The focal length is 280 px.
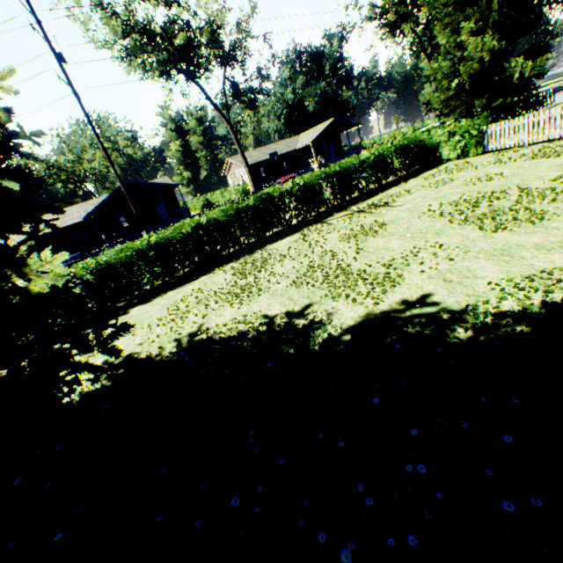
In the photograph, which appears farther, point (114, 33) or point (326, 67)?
point (326, 67)

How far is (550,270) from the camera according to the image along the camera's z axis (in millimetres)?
4625

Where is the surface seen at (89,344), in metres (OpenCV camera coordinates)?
(-2.59, 0.85, 3.79)

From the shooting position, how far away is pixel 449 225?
7809 mm

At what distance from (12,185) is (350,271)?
791cm

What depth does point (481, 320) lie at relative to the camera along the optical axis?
4.07 m

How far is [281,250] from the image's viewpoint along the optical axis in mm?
11008

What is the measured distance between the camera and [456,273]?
18.1 ft

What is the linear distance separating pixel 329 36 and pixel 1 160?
7588 centimetres

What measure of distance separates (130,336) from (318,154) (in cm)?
5097

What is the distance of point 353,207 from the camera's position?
1380 centimetres

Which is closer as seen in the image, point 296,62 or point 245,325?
point 245,325

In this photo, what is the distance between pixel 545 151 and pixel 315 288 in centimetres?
1222

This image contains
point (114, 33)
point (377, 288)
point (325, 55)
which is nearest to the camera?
point (377, 288)

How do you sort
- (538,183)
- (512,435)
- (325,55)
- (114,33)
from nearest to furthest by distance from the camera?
(512,435), (538,183), (114,33), (325,55)

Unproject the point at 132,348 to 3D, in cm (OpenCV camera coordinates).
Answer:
(-381, 172, 720)

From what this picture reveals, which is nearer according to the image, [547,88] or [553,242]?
[553,242]

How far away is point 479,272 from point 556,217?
284 centimetres

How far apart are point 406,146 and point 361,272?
13.2 metres

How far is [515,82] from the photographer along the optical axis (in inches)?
677

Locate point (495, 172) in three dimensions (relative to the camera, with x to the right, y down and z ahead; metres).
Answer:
(8.47, -4.30, 11.13)

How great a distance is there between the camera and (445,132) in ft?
51.9

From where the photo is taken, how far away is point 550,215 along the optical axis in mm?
6340
